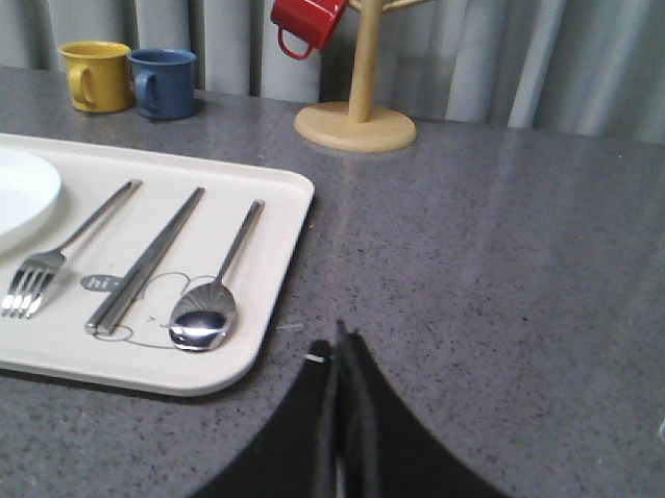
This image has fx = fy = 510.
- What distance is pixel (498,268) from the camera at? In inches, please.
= 15.5
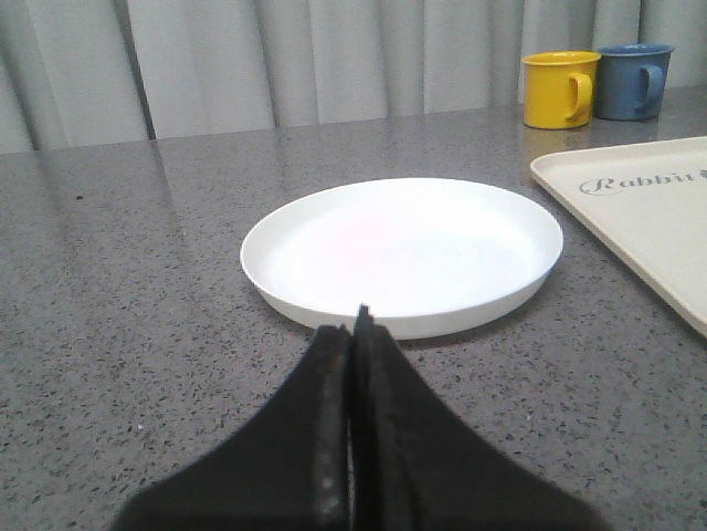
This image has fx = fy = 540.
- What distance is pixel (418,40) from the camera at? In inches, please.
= 26.6
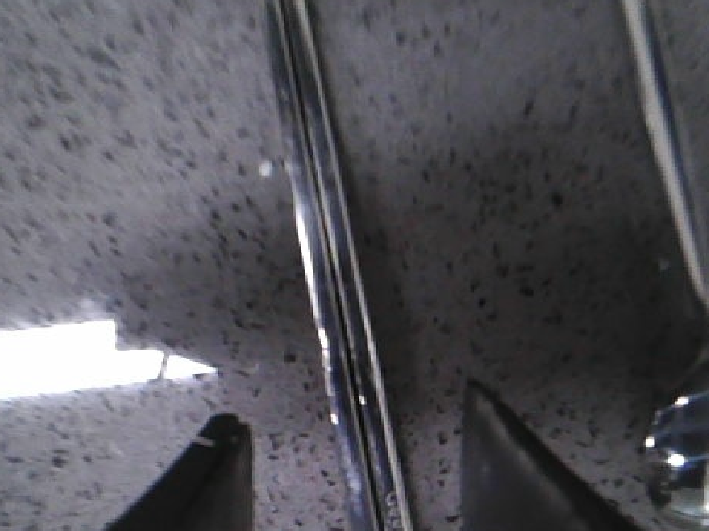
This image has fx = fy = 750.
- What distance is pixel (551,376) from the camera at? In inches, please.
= 6.6
